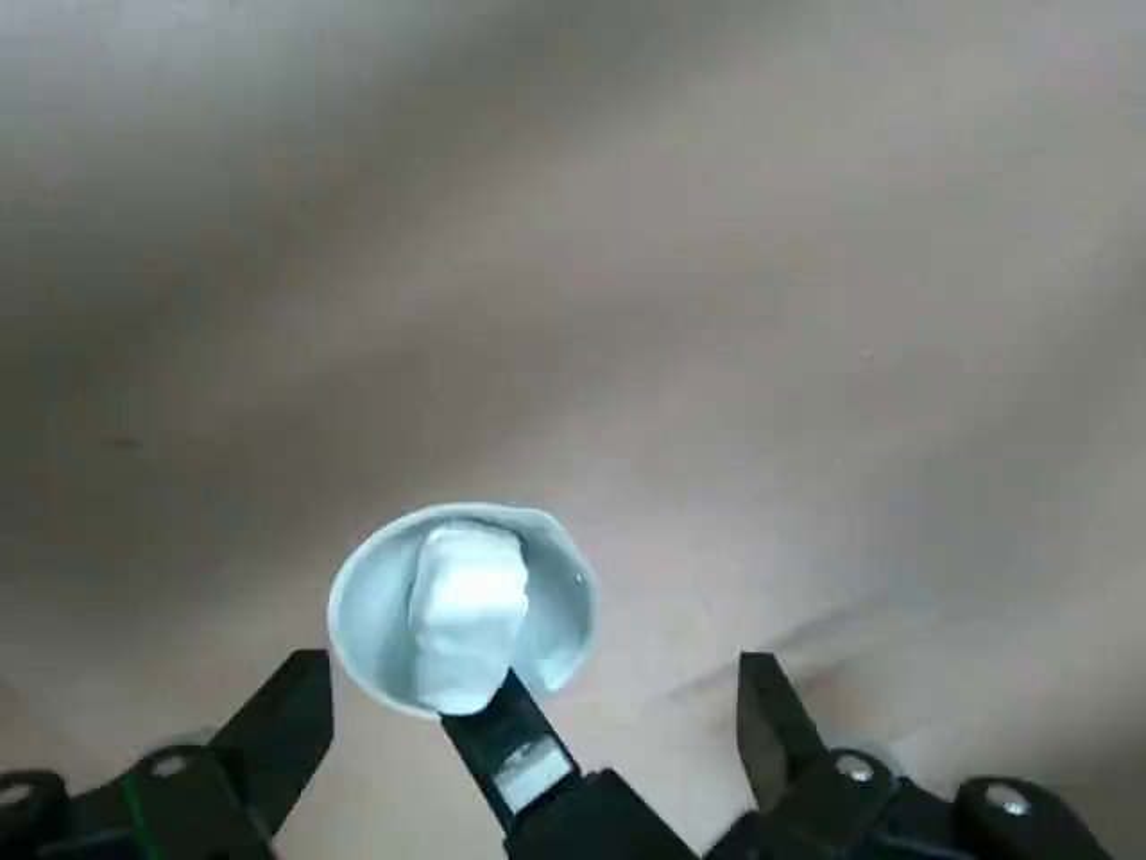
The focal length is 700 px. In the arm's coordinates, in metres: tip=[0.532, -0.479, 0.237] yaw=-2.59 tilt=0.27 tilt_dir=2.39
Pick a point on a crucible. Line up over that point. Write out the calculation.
Crucible: at (367, 619)
Where the gripper would land: (537, 526)
Gap right in the picture ≈ -0.049 m
Gap up in the picture ≈ -0.019 m
Picture right, in the arm's axes = (cos(yaw), sin(yaw)) = (cos(-2.59), sin(-2.59)) = (-0.852, -0.524)
Picture up, in the arm's axes = (-sin(yaw), cos(yaw)) = (0.524, -0.852)
Move = gap right · picture right + gap up · picture up = -0.049 · (-0.852, -0.524) + (-0.019) · (0.524, -0.852) = (0.032, 0.042) m
Target = tip + move = (0.532, -0.479) + (0.032, 0.042) = (0.564, -0.437) m
Length of the move = √(0.032² + 0.042²) = 0.053 m
Already lined up (within 0.02 m)? 0.053 ≥ 0.02, so no
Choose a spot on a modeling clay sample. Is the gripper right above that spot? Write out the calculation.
Modeling clay sample: at (468, 611)
Where the gripper would land: (537, 526)
Gap right in the picture ≈ -0.020 m
Gap up in the picture ≈ -0.013 m
Picture right, in the arm's axes = (cos(yaw), sin(yaw)) = (cos(-2.59), sin(-2.59)) = (-0.852, -0.524)
Picture up, in the arm's axes = (-sin(yaw), cos(yaw)) = (0.524, -0.852)
Move = gap right · picture right + gap up · picture up = -0.020 · (-0.852, -0.524) + (-0.013) · (0.524, -0.852) = (0.010, 0.022) m
Target = tip + move = (0.532, -0.479) + (0.010, 0.022) = (0.542, -0.457) m
Length of the move = √(0.010² + 0.022²) = 0.024 m
Lined up (within 0.02 m)? 0.024 ≥ 0.02, so no
